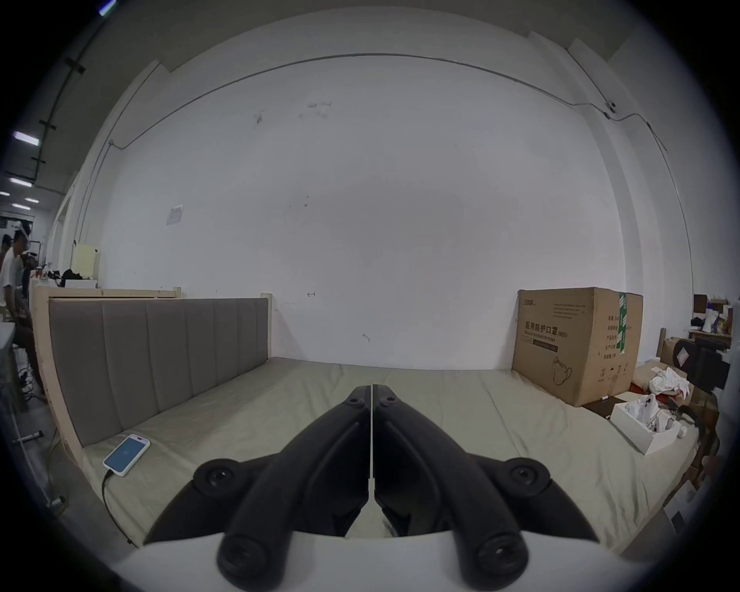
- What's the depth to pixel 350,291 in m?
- Approximately 1.23 m.
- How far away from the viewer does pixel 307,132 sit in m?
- Approximately 1.25 m.
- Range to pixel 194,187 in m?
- Approximately 1.31 m.
